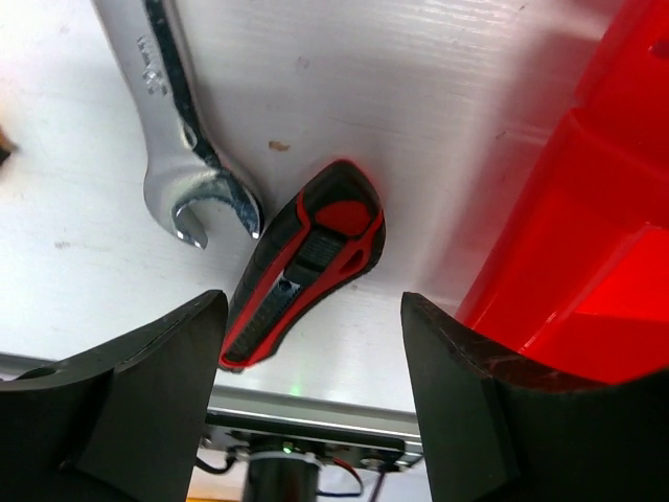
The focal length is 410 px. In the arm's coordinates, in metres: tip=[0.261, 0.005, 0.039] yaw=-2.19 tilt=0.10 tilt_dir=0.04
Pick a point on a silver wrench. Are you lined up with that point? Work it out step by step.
Silver wrench: at (171, 126)
Spot straight below the gripper: (314, 278)
Error right in the picture ≈ -0.044 m
Error up in the picture ≈ 0.056 m
Picture right, in the arm's axes = (cos(yaw), sin(yaw)) = (cos(-2.19), sin(-2.19)) = (-0.580, -0.814)
Picture up, in the arm's axes = (-sin(yaw), cos(yaw)) = (0.814, -0.580)
Move = error right * picture right + error up * picture up = -0.044 * (-0.580, -0.814) + 0.056 * (0.814, -0.580) = (0.071, 0.003) m
Target = tip + move = (0.261, 0.005) + (0.071, 0.003) = (0.332, 0.008) m
Length of the move = sqrt(0.071^2 + 0.003^2) = 0.071 m
Lined up (within 0.02 m)? 0.071 >= 0.02, so no
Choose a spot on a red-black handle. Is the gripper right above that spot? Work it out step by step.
Red-black handle: at (307, 261)
Spot straight below the gripper: (314, 278)
Error right in the picture ≈ -0.002 m
Error up in the picture ≈ 0.010 m
Picture right, in the arm's axes = (cos(yaw), sin(yaw)) = (cos(-2.19), sin(-2.19)) = (-0.580, -0.814)
Picture up, in the arm's axes = (-sin(yaw), cos(yaw)) = (0.814, -0.580)
Move = error right * picture right + error up * picture up = -0.002 * (-0.580, -0.814) + 0.010 * (0.814, -0.580) = (0.009, -0.004) m
Target = tip + move = (0.261, 0.005) + (0.009, -0.004) = (0.270, 0.001) m
Length of the move = sqrt(0.009^2 + (-0.004)^2) = 0.010 m
Lined up (within 0.02 m)? 0.010 < 0.02, so yes
